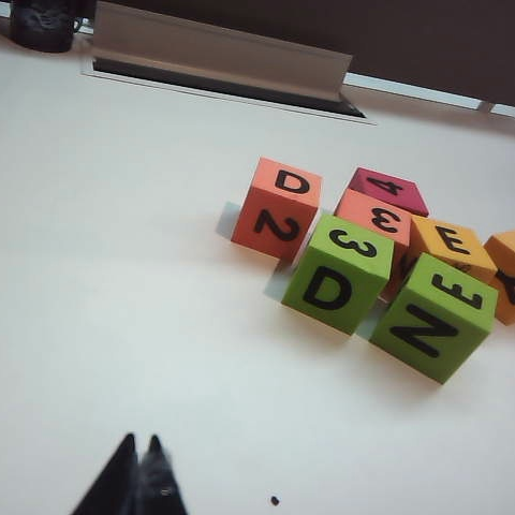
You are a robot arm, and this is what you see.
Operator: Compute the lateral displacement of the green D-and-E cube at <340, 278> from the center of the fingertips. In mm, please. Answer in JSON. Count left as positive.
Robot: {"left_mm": -101}
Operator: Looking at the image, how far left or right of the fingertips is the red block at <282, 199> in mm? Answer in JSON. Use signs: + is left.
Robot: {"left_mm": -73}
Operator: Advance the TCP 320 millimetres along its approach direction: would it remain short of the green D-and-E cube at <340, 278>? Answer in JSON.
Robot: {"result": false}
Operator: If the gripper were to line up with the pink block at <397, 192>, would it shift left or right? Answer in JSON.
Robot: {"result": "right"}
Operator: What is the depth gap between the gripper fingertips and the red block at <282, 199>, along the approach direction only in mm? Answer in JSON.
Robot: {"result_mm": 253}
